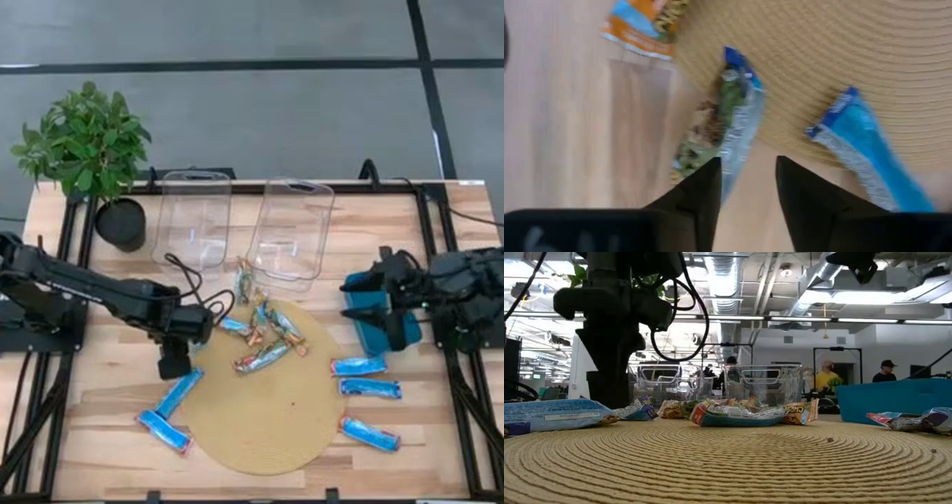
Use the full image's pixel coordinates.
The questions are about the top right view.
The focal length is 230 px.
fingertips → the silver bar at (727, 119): 1.3 in.
